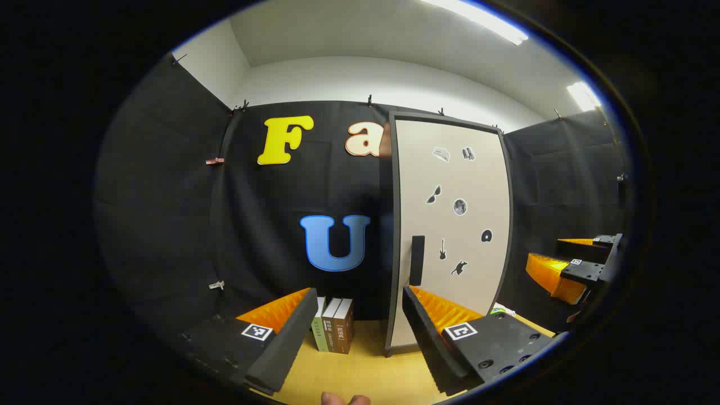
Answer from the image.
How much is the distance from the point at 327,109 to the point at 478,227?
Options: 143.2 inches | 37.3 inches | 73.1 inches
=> 37.3 inches
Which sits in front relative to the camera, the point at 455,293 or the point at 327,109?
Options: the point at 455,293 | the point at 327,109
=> the point at 455,293
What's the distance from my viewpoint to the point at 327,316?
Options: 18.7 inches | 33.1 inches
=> 18.7 inches
